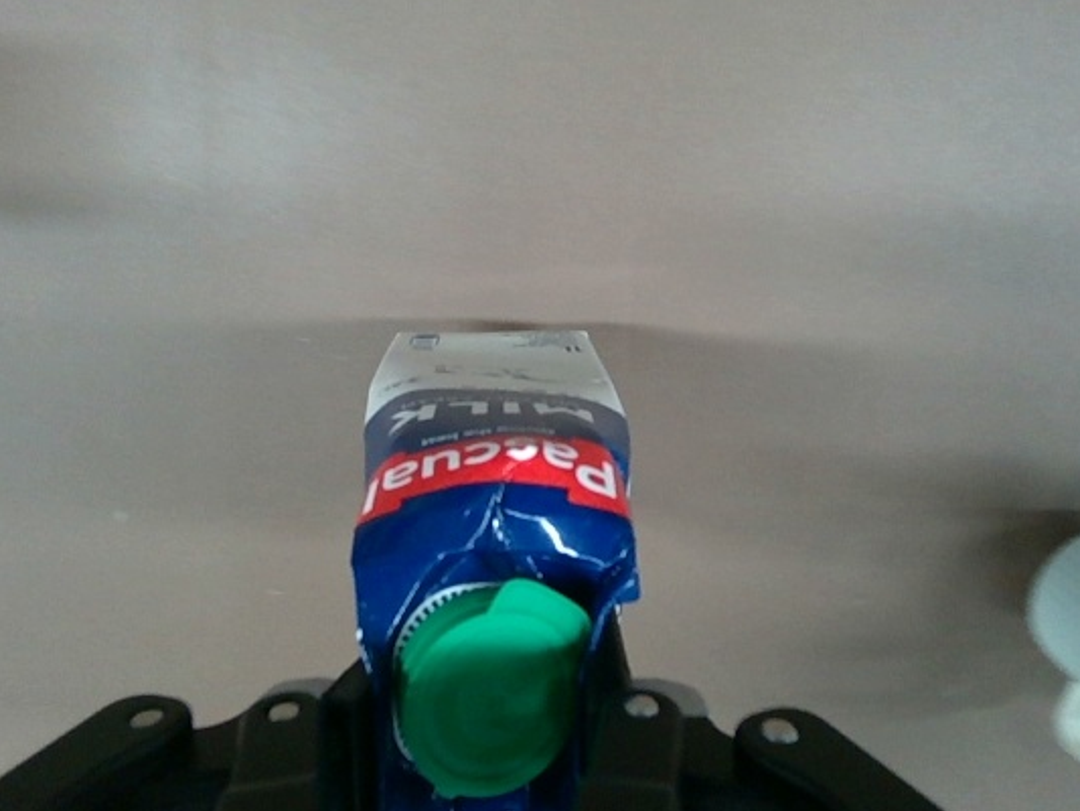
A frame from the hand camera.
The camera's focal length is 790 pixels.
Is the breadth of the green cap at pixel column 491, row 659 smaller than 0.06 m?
Yes.
